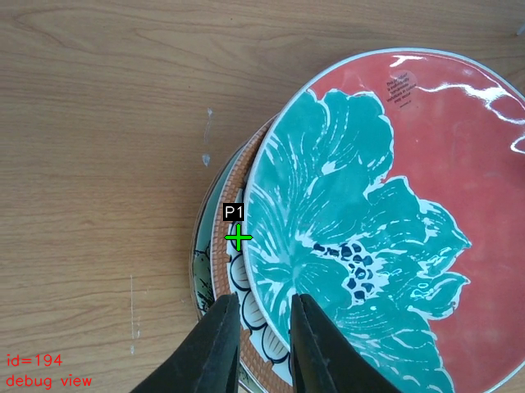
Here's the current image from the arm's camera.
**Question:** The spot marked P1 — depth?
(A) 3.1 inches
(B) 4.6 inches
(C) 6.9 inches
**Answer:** C

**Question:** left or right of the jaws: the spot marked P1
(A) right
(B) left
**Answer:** B

